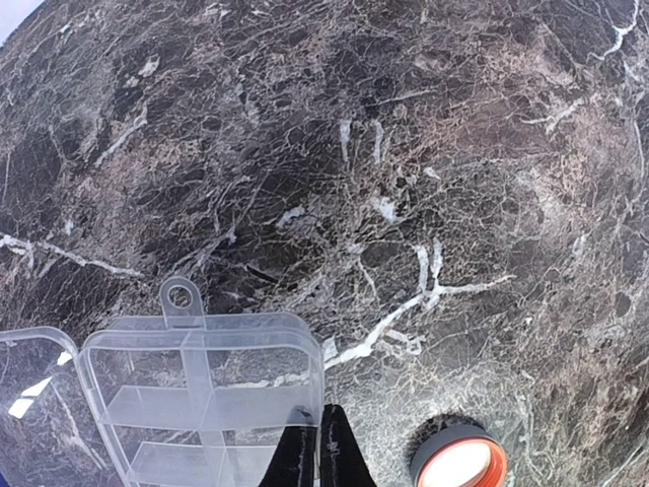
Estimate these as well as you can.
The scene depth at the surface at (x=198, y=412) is fourteen centimetres.
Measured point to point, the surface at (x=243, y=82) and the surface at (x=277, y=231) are nine centimetres apart.
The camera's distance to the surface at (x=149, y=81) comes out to eighteen centimetres.
